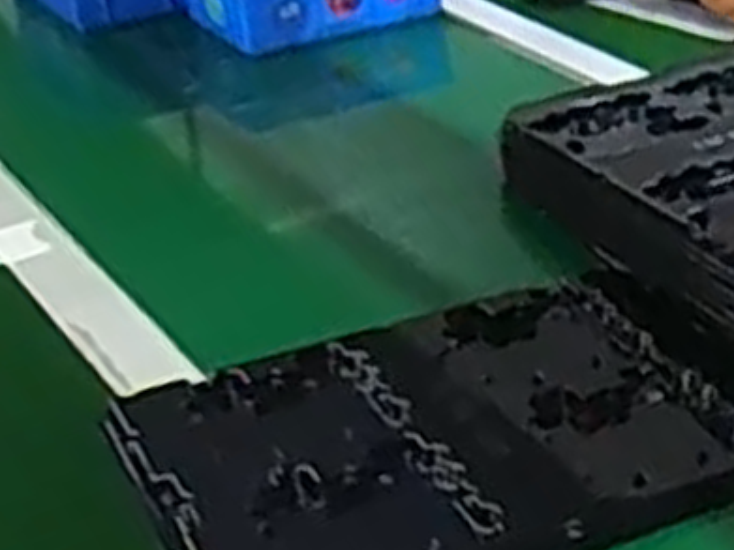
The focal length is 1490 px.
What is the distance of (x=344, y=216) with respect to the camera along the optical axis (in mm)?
979

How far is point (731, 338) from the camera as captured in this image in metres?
0.75

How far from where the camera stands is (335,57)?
113.4 cm

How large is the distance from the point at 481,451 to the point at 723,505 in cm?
11.2

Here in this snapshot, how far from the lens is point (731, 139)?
853mm

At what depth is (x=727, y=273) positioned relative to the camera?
735 millimetres

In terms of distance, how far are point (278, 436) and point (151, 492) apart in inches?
2.49

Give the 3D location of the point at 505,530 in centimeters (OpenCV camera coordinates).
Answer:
(5.8, 10.7, 62.5)

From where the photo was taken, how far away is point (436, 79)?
1190 millimetres

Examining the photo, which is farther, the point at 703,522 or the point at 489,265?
the point at 489,265

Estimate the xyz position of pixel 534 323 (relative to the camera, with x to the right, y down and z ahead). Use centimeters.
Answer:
(8.7, 2.6, 78.0)

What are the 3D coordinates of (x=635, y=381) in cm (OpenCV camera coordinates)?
(13.0, 5.2, 71.8)

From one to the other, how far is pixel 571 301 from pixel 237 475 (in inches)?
8.21

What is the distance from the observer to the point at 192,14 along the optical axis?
1124 millimetres

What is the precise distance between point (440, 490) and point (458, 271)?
0.35 m

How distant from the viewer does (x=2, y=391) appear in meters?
0.77

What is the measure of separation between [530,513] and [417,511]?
0.05 metres

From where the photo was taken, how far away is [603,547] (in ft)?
2.05

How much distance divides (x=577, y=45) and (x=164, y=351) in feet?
1.75
